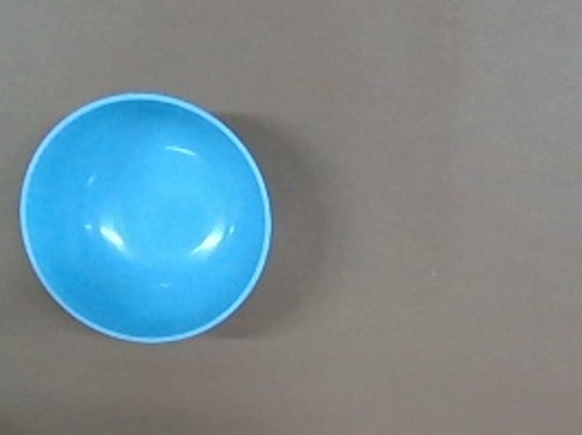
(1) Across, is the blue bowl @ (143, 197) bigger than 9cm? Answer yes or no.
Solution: Yes.
